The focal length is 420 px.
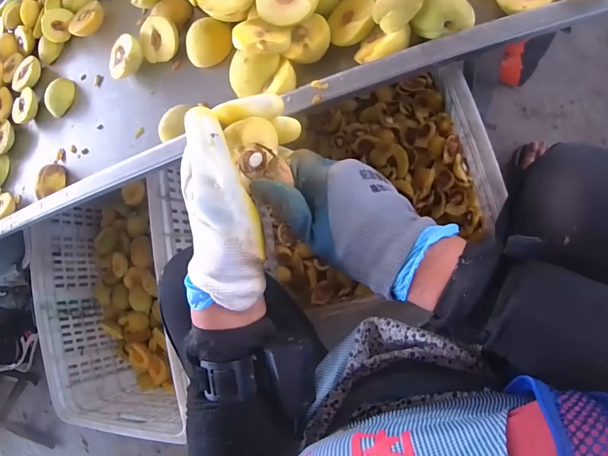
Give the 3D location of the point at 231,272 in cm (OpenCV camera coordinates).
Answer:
(-5.1, 3.2, 29.2)

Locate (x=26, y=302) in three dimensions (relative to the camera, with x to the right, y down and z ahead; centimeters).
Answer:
(-65.0, 19.9, 81.4)

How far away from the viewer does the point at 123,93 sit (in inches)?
19.36

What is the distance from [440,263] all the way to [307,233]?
0.319ft

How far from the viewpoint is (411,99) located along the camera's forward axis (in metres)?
0.632

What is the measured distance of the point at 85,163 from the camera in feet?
1.657

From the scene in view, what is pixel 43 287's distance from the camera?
71.6cm

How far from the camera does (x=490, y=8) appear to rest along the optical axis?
369 mm

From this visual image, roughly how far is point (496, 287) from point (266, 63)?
11.52 inches

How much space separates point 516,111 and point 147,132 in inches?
25.63

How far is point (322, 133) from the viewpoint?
675 millimetres

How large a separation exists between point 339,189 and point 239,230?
0.249 ft

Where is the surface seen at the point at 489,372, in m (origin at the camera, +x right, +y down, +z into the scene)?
(0.168, 0.137, 0.339)

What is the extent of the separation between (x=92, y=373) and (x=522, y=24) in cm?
96.5

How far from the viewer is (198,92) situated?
0.459 metres

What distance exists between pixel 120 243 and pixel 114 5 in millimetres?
502

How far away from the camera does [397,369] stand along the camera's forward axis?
375mm

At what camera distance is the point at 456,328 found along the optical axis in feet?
0.871
